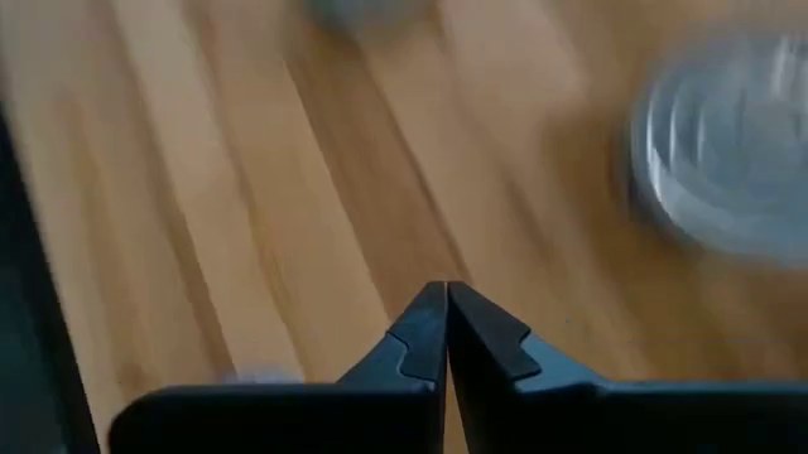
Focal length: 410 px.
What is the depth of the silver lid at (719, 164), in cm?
18.0
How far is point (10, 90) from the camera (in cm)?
26.7
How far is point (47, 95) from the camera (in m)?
0.260
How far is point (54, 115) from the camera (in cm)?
25.7
